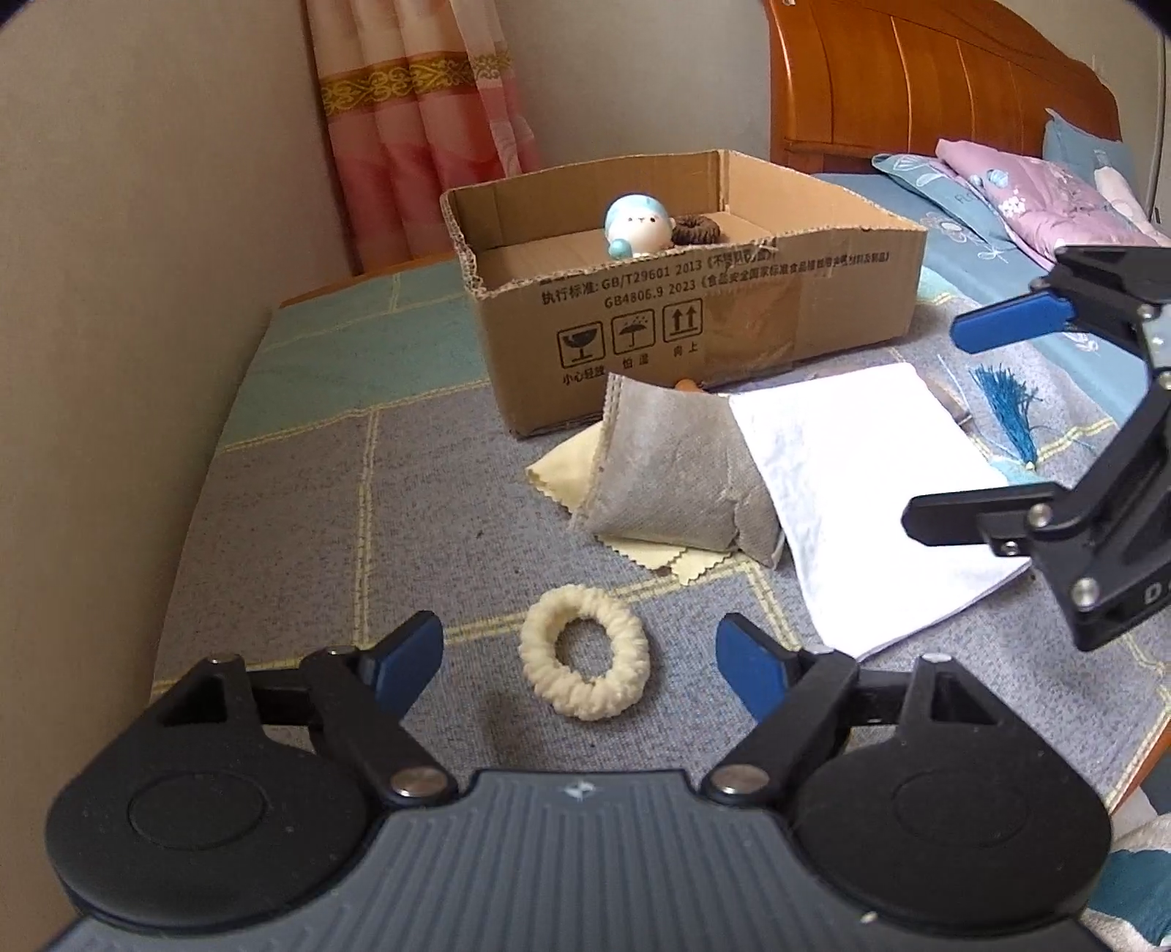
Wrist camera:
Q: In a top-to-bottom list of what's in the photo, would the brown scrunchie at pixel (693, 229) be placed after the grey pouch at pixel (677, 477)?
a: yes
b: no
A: b: no
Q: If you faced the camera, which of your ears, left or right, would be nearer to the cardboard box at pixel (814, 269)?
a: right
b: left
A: b: left
